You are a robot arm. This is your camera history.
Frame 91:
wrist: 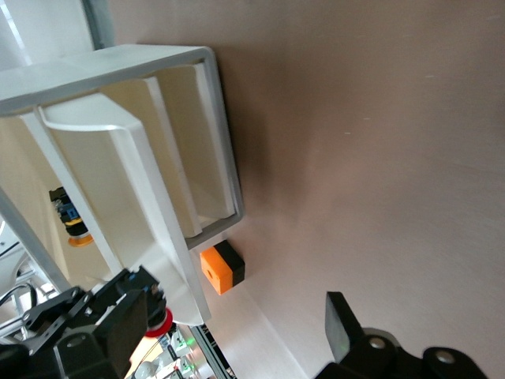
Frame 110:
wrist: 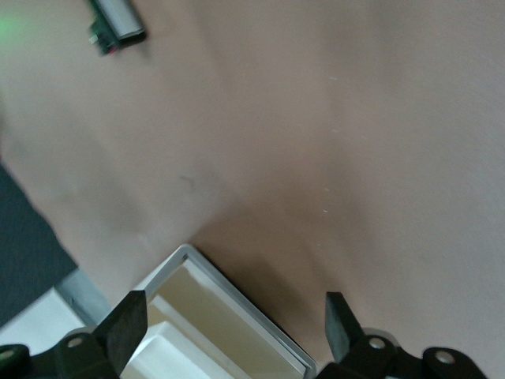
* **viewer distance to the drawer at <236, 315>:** 447 mm
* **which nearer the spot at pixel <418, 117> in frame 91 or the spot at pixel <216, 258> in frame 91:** the spot at pixel <418, 117> in frame 91
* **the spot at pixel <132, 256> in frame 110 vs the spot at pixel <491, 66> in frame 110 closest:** the spot at pixel <491, 66> in frame 110
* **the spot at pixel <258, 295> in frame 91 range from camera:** 645 mm
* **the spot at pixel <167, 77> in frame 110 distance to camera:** 306 mm
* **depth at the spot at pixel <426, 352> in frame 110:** 99 mm
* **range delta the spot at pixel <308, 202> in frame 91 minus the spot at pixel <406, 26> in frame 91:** 169 mm
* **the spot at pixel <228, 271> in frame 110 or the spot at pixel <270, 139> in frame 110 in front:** the spot at pixel <270, 139> in frame 110
